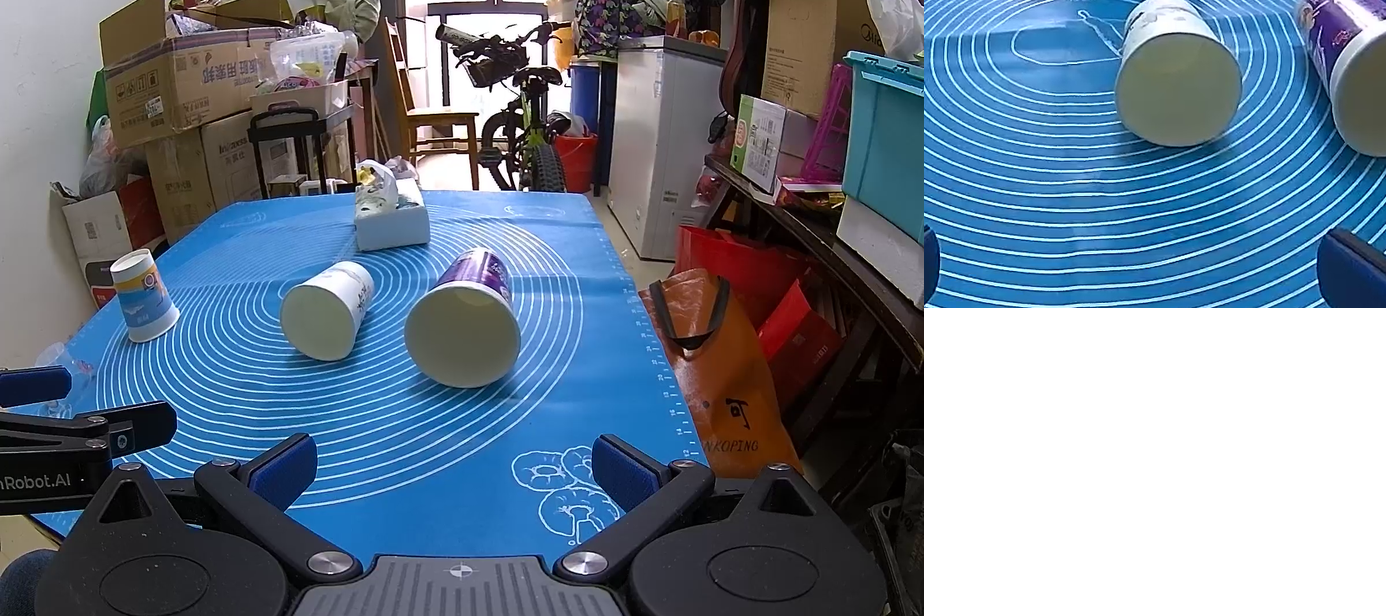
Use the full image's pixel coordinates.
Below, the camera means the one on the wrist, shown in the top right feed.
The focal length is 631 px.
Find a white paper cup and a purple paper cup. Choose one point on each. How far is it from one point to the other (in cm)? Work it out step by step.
White paper cup: pixel (1178, 77), depth ≈ 31.9 cm
Purple paper cup: pixel (1380, 69), depth ≈ 30.5 cm
Offset in the image plane ≈ 10.3 cm
Depth offset = 31.9 - 30.5 = 1.4 cm
Total distance = √(offset in the image plane² + depth offset²) = √(10.3² + 1.4²) = 10.4 cm
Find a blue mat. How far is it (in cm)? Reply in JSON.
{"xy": [1048, 207], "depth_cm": 30.2}
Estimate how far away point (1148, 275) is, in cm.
26.9
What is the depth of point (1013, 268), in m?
0.270
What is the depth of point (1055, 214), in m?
0.299
